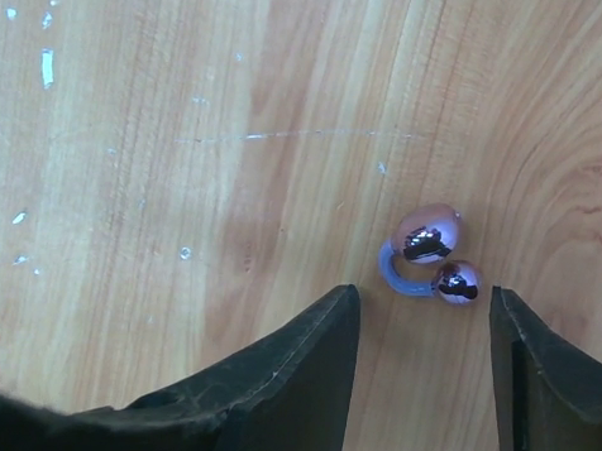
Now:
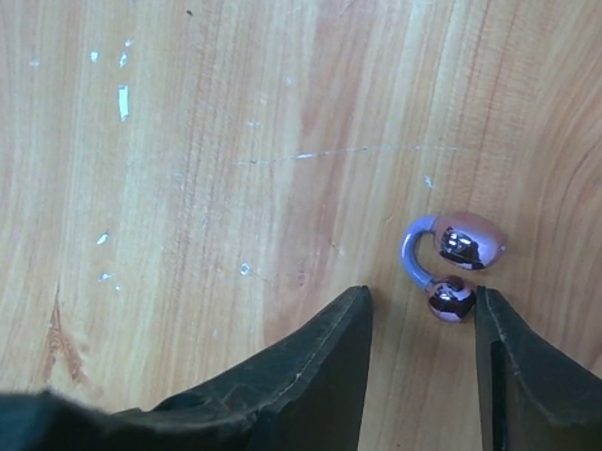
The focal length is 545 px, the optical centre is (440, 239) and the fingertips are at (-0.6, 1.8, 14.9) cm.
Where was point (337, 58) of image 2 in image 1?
[291, 37]
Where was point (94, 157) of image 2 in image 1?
[10, 126]
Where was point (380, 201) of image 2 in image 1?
[332, 186]
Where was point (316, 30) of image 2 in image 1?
[270, 6]
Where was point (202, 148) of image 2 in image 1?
[140, 123]
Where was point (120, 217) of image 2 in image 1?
[42, 195]
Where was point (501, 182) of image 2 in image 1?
[453, 170]
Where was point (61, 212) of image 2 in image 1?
out of view
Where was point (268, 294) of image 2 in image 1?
[211, 280]
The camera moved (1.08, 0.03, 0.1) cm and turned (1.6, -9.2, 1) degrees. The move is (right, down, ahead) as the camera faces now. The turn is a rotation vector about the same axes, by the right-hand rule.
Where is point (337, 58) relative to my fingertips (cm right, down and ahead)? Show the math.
Same point in image 1: (291, 37)
Lens distortion: small
Corrected for the turn = (291, 37) rotated by (-1.6, 9.2, -1) degrees = (380, 62)
Parallax in x = 380 - 337 = 43 px
Pixels from centre = 380 - 440 = -60 px
Depth = (focal length × move right - pixels from centre × move ahead) / parallax = (545 × 1.08 - (-60) × 0.1) / 43 = (588.6 - (-6)) / 43 = 594.6 / 43 = 13.8 cm
Right of the camera = (x - centre x) × depth / focal length = (337 - 440) × 13.8 / 545 = -2.6 cm
Down from the camera = (y - centre y) × depth / focal length = (58 - 239) × 13.8 / 545 = -4.6 cm
Offset = (right, down, depth) - fingertips = (-2.6, -4.6, 13.8) - (-0.6, 1.8, 14.9) = (-2.0, -6.4, -1.1) cm
Would the fingertips close on that exact spot? no
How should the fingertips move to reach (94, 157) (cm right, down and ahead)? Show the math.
Same point in image 1: (10, 126)
Lens distortion: small
Corrected for the turn = (10, 126) rotated by (-1.6, 9.2, -1) degrees = (137, 158)
Parallax in x = 137 - 94 = 43 px
Pixels from centre = 137 - 440 = -303 px
Depth = (focal length × move right - pixels from centre × move ahead) / parallax = (545 × 1.08 - (-303) × 0.1) / 43 = (588.6 - (-30.3)) / 43 = 618.9 / 43 = 14.4 cm
Right of the camera ≈ -9.3 cm
Down from the camera ≈ -2.2 cm
Offset = (right, down, depth) - fingertips = (-9.3, -2.2, 14.4) - (-0.6, 1.8, 14.9) = (-8.7, -4.0, -0.5) cm
Would the fingertips close on that exact spot? no
